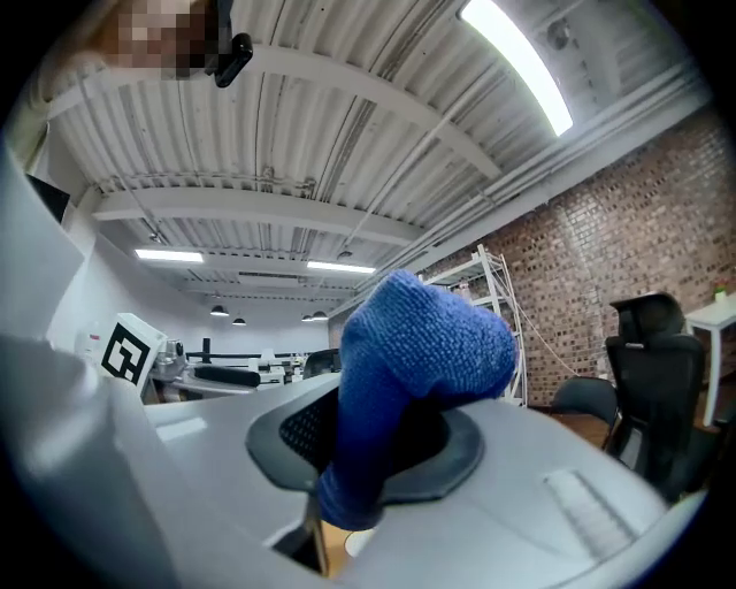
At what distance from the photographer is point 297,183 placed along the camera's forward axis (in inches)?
66.99

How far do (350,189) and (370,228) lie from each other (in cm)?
60.6

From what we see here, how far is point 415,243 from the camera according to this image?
8.459 feet

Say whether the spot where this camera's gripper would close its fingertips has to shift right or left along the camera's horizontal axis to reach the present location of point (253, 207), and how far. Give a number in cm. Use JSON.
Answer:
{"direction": "left", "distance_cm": 126.0}

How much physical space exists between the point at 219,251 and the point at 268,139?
7.927 feet

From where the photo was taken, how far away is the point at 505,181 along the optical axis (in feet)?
4.55

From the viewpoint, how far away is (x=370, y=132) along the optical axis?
1.24m

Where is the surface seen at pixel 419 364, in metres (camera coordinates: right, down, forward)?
(0.020, 0.029, 0.063)

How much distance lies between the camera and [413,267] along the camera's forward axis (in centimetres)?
324.7

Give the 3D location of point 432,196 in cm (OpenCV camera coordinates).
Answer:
(87.2, -126.3, 211.0)

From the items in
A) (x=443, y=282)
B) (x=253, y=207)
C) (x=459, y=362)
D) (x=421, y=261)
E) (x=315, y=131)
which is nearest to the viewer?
(x=459, y=362)

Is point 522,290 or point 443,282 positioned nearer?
point 522,290

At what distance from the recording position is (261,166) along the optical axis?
137.4 cm

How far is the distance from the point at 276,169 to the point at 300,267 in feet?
6.99

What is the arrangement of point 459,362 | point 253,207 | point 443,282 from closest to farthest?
point 459,362 → point 253,207 → point 443,282

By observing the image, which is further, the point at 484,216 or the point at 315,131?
the point at 484,216

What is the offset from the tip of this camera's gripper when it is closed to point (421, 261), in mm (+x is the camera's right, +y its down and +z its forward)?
(975, -555, 2974)

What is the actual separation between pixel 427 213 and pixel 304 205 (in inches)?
70.29

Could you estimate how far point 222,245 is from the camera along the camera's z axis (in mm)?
2452

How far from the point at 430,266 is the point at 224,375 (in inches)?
121.32

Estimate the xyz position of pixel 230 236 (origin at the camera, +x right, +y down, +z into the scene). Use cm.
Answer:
(-222.0, -84.5, 228.5)

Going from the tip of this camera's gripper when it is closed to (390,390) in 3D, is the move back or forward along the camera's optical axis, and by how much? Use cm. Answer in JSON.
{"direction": "back", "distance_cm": 4.0}

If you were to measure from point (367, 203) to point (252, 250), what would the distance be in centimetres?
222.8

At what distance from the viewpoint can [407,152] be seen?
146.2cm

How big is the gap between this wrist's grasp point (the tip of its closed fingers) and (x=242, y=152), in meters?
2.06

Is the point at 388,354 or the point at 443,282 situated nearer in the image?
the point at 388,354

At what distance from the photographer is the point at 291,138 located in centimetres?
117.3
